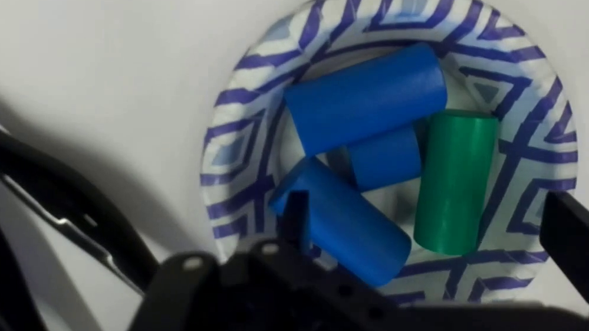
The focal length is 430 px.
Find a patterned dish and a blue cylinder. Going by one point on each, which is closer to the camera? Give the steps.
Patterned dish: at (415, 6), depth: about 15.5 cm
Blue cylinder: at (348, 224), depth: about 17.9 cm
Depths: 15.5 < 17.9
Closer to the camera: patterned dish
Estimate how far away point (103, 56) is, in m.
0.182
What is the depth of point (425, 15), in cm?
15.7
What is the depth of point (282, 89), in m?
0.170
